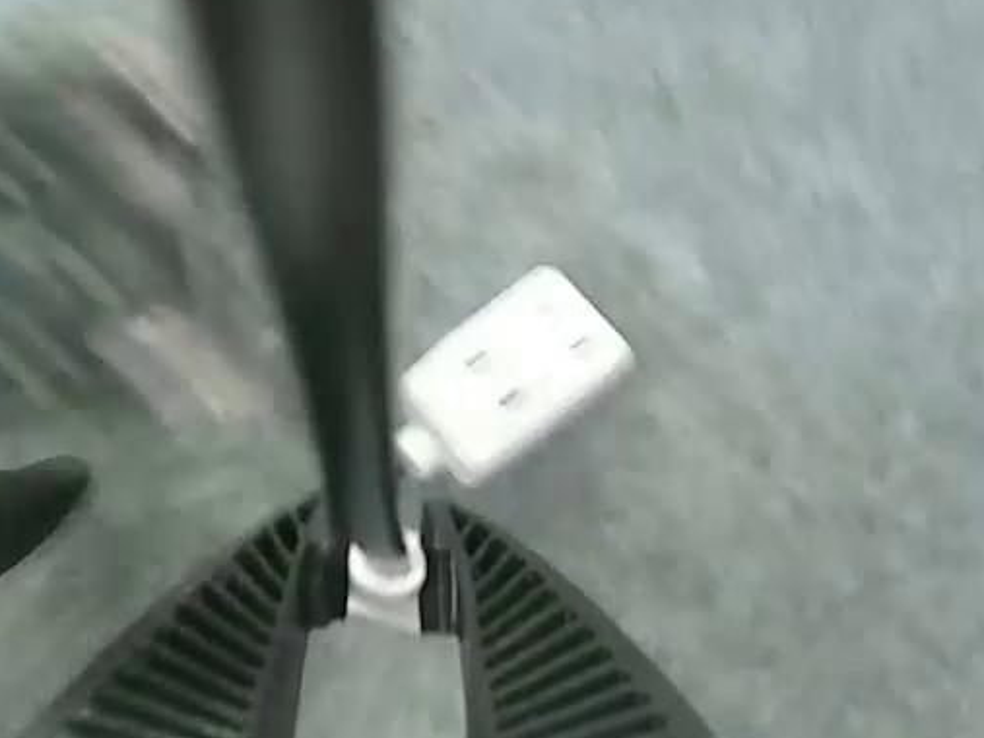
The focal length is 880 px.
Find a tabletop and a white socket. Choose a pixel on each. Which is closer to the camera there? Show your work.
Tabletop: at (818, 204), depth ≈ 24.2 cm
White socket: at (511, 377), depth ≈ 19.9 cm
Comparison: 19.9 < 24.2
Closer to the camera: white socket
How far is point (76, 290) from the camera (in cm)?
22.3
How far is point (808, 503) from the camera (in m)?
0.219
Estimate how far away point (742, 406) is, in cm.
22.5
